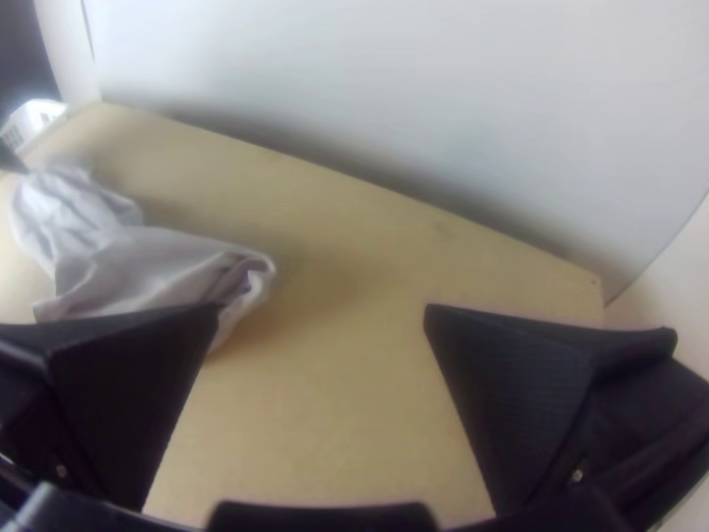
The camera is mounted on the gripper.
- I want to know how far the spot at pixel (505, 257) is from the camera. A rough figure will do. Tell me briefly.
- 476 mm from the camera.
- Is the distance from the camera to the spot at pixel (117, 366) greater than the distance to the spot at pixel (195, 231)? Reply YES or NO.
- NO
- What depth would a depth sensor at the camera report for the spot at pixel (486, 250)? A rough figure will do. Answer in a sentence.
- It's roughly 479 mm from the lens.
